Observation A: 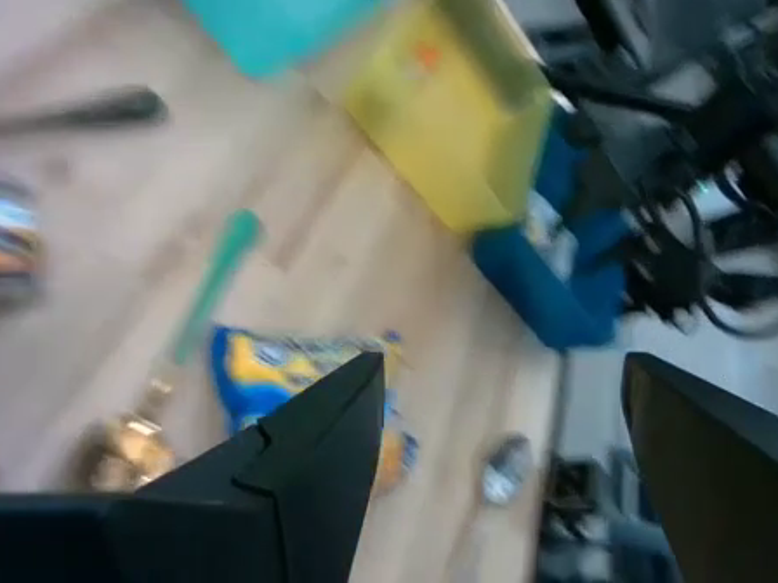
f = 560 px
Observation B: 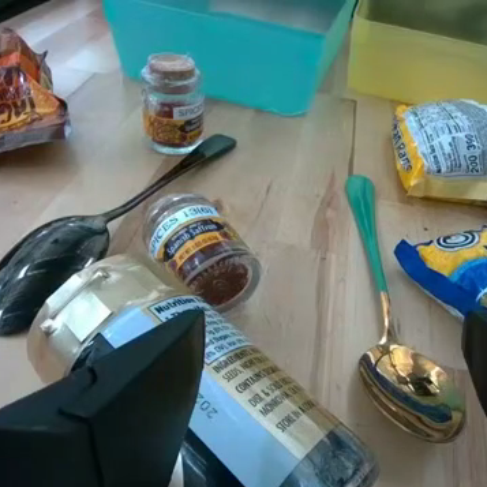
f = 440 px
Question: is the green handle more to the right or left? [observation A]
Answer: left

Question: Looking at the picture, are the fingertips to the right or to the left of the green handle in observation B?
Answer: left

